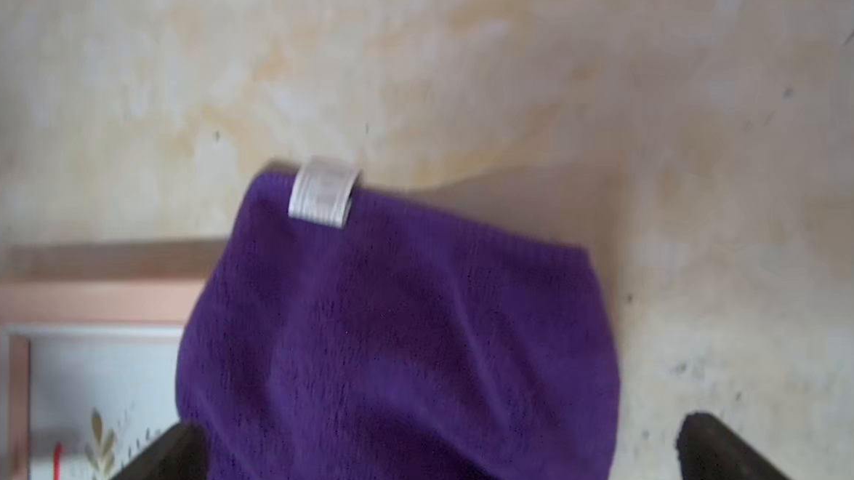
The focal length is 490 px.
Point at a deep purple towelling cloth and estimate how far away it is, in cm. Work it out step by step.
Location: (396, 374)
Edge pixels: (177, 400), (618, 400)
Size in pixels = 618 - 177 = 441 px
True size ~ 14.2 cm
Distance = focal length * true size / size in pixels = 490 * 14.2 / 441 = 15.8 cm
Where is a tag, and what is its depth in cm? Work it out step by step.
Location: (323, 185)
Edge pixels: (314, 222), (331, 159)
Size in pixels = sqrt((331 - 314)**2 + (222 - 159)**2) = 65 px
True size ~ 2.5 cm
Distance = focal length * true size / size in pixels = 490 * 2.5 / 65 = 18.8 cm
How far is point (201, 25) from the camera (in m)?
0.224
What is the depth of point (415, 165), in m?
0.188
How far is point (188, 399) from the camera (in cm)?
16.3
